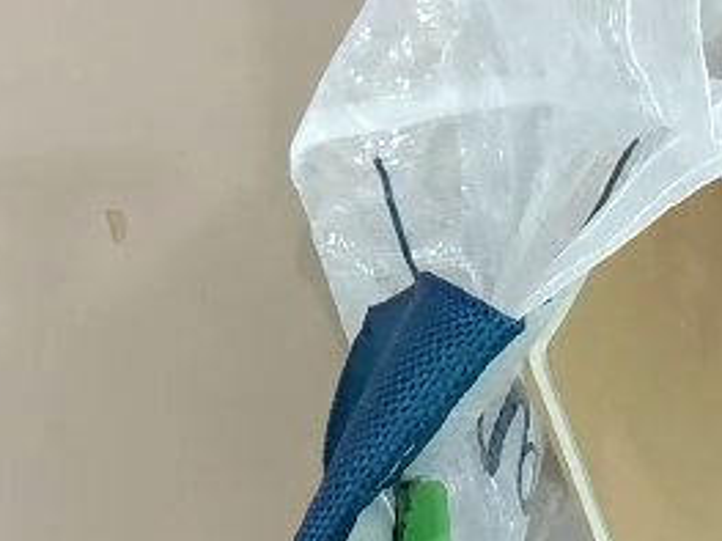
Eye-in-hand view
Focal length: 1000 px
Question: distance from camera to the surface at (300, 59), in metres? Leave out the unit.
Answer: 0.381

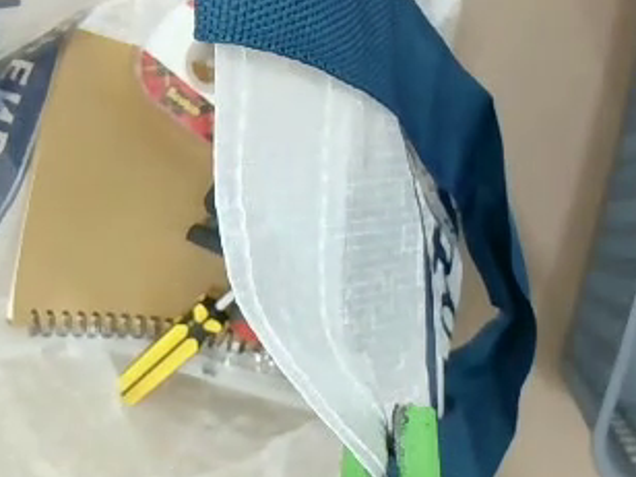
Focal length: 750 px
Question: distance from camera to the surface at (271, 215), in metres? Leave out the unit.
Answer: 0.115

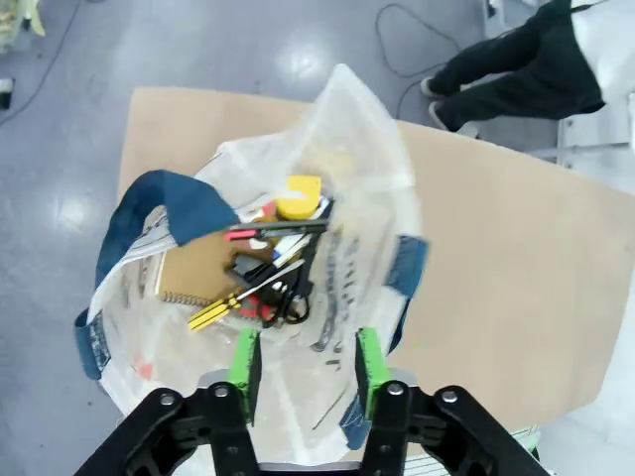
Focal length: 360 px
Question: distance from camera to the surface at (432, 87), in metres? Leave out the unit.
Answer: 1.378

